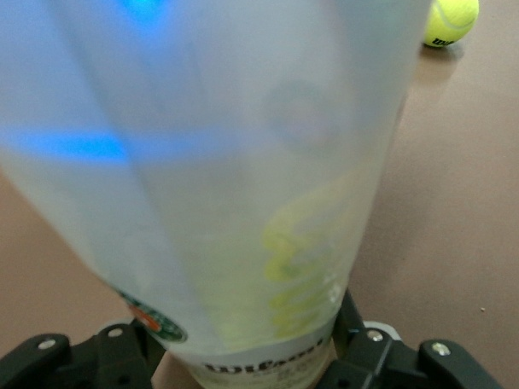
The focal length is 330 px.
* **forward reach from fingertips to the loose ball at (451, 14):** 20.8 cm
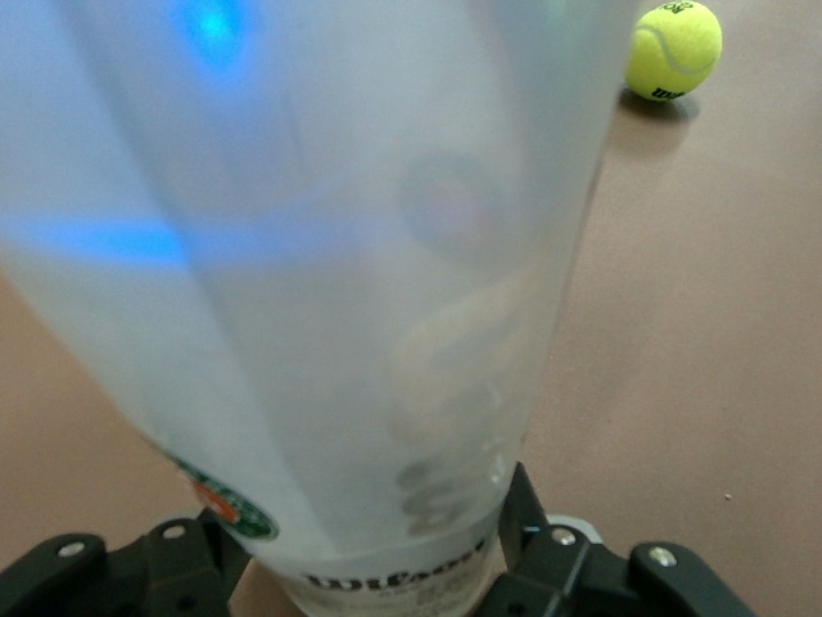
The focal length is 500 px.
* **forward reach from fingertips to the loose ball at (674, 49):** 20.9 cm
